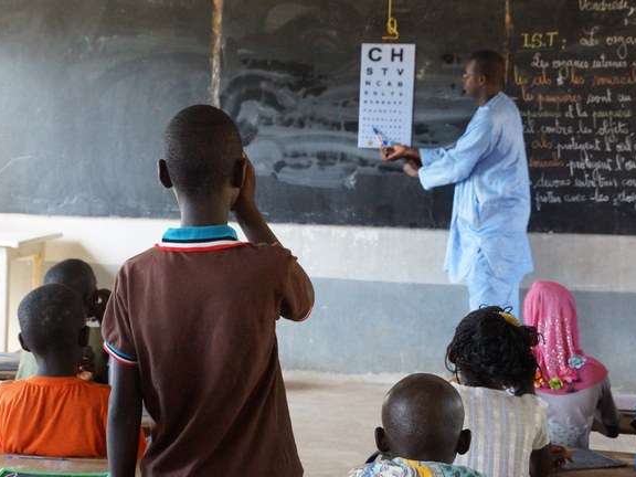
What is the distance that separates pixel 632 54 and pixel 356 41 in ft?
4.56

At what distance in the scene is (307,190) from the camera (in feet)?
16.8

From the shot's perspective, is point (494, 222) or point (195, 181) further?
point (494, 222)

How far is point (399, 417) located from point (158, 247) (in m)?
0.49

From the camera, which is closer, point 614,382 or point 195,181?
point 195,181

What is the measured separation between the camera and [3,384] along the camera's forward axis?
6.86 feet

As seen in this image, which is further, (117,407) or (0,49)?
(0,49)

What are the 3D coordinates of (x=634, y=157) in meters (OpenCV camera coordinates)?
(1.61, -0.41, 4.87)

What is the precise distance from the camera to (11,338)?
17.2ft

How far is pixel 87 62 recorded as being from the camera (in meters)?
5.17

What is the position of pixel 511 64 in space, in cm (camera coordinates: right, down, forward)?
(99, -89, 488)

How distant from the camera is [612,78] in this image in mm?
4844

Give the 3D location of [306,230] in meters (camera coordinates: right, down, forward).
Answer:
(-0.06, -0.04, 5.13)

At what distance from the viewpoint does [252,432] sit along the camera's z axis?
1541mm

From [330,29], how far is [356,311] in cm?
152

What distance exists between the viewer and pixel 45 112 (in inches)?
206

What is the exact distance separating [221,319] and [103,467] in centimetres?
57

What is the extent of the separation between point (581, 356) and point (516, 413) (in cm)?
72

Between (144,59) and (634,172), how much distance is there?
2.65 meters

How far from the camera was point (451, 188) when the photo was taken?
16.4ft

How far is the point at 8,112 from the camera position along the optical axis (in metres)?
5.26
